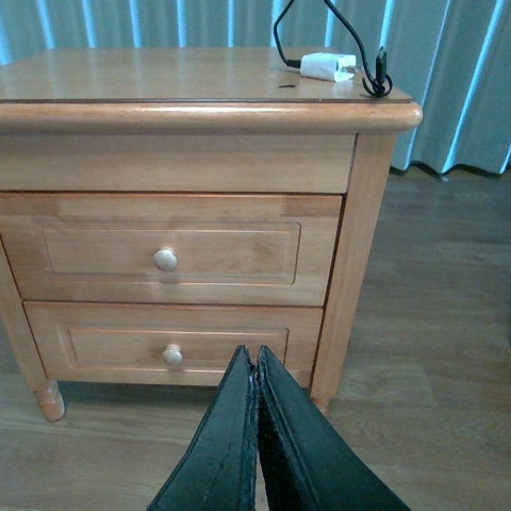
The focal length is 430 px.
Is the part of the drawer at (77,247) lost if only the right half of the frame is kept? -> yes
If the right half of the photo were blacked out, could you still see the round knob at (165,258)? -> yes
